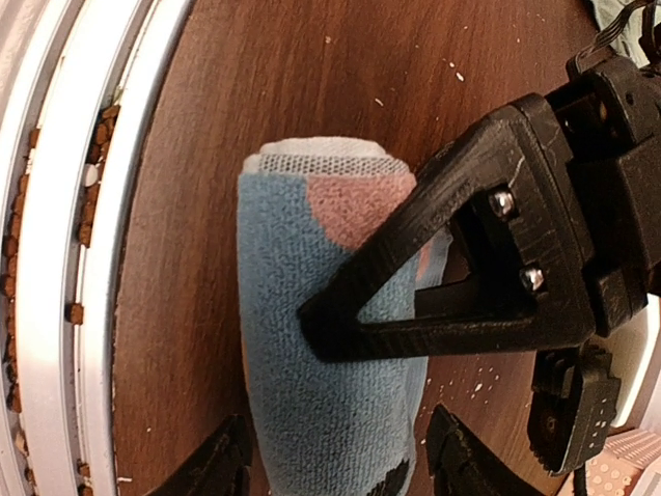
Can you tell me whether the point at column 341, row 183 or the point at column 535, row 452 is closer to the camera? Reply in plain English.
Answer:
That's the point at column 341, row 183.
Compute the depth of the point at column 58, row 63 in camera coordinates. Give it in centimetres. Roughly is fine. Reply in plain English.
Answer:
Around 9 cm.
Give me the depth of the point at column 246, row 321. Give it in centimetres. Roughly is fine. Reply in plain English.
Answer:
Roughly 10 cm from the viewpoint.
